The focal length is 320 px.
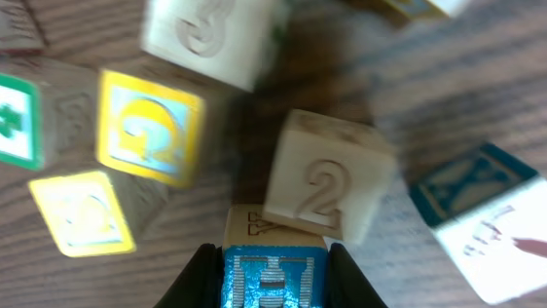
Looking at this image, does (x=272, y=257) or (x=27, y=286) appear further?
(x=27, y=286)

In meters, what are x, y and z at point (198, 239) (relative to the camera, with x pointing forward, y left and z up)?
(0.138, 0.033, -0.037)

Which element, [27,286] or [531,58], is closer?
[531,58]

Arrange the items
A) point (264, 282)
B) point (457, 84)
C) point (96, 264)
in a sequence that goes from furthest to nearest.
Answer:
point (96, 264) > point (457, 84) > point (264, 282)

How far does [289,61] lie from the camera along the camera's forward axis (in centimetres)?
10.7

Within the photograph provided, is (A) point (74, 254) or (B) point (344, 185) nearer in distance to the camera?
(B) point (344, 185)

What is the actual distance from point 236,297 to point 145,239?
7.7 cm

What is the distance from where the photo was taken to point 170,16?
0.077 m

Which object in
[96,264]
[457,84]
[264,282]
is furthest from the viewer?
[96,264]

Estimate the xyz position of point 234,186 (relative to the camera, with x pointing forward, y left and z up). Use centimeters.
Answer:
(12.6, 1.6, -1.3)

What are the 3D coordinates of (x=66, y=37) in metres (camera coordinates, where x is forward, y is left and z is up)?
(0.113, 0.077, 0.043)

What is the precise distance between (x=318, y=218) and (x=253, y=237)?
1.9 cm

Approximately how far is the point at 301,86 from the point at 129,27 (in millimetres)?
64

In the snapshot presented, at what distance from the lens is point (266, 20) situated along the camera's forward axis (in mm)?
75

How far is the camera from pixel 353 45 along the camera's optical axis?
10.2 centimetres

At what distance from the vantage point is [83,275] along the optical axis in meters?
0.156

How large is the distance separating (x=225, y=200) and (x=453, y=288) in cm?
9.9

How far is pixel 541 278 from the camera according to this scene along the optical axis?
0.295 ft

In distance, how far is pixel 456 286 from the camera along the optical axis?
0.422ft

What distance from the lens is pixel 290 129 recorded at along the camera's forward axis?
0.085 metres

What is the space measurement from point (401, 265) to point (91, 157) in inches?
5.16

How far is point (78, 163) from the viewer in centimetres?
11.5

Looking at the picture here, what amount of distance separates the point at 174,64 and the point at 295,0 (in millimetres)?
43
